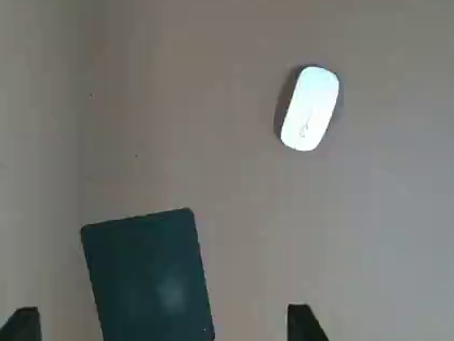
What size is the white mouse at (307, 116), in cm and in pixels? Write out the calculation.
Physical size ≈ 11.3 cm
Endpoints: (296, 150), (324, 69)
Size in the image = √((324 − 296)² + (150 − 69)²) = 86 px
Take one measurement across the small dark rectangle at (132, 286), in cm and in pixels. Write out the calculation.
Physical size ≈ 16.3 cm
Endpoints: (94, 293), (204, 274)
Size in the image = √((204 − 94)² + (293 − 274)²) = 112 px
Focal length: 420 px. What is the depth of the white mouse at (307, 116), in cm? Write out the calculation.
Depth = focal length × physical size / size in the image = 420 × 11.3 / 86 = 55.2 cm
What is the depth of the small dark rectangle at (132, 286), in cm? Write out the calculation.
Depth = focal length × physical size / size in the image = 420 × 16.3 / 112 = 61.1 cm
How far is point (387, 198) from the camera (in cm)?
59.4
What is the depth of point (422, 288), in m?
0.611
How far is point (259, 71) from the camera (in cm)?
57.0
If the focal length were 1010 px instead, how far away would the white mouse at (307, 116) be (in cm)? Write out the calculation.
Depth = focal length × physical size / size in the image = 1010 × 11.3 / 86 = 132.7 cm
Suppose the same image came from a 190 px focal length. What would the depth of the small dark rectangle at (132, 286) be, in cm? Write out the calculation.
Depth = focal length × physical size / size in the image = 190 × 16.3 / 112 = 27.7 cm
